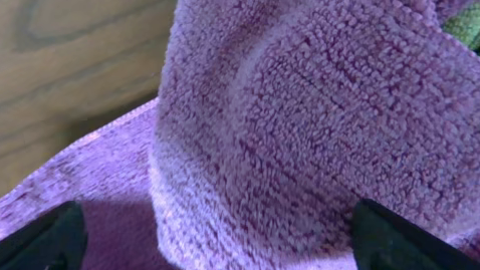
[request] Looking at this frame, how far are the fingertips from the purple cloth seen at x=332, y=106 (inches)?
[reply] 2.0 in.
